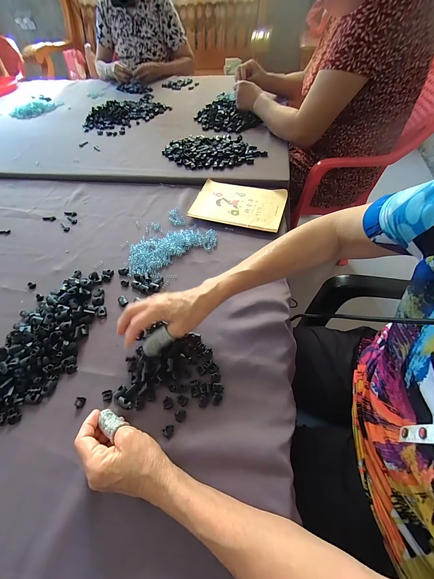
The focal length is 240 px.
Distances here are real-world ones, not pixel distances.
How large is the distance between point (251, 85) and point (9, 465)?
3.675 feet

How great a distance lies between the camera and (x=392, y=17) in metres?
0.518

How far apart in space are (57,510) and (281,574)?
252 mm

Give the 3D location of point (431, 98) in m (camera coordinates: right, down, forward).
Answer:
(0.624, -0.564, 0.735)

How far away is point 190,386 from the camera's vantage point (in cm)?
35.5

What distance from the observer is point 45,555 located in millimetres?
262

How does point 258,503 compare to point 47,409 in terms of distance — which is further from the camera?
point 47,409

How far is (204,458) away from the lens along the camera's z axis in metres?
0.308

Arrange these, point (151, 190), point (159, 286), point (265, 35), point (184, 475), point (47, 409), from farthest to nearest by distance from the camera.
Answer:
point (265, 35) → point (151, 190) → point (159, 286) → point (47, 409) → point (184, 475)

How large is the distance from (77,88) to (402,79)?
1.417 metres

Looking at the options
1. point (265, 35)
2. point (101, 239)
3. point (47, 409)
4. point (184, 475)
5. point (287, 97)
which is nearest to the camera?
point (184, 475)

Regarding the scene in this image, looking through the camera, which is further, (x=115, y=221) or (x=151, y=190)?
(x=151, y=190)

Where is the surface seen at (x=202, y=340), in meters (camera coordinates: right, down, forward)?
(-0.027, 0.080, 0.393)

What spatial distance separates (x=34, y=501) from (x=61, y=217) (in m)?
0.573

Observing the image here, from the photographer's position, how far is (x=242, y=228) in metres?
0.540

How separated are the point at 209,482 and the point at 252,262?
28.0 cm

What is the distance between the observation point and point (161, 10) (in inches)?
44.27

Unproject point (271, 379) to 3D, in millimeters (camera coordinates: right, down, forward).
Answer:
(75, 128, 359)

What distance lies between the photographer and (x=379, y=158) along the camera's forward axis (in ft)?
2.334

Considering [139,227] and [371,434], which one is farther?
[139,227]

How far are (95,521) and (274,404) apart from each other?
25.2cm

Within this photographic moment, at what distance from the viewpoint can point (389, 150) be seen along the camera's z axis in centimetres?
73.7

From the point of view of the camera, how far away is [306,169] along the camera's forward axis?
81.5 centimetres
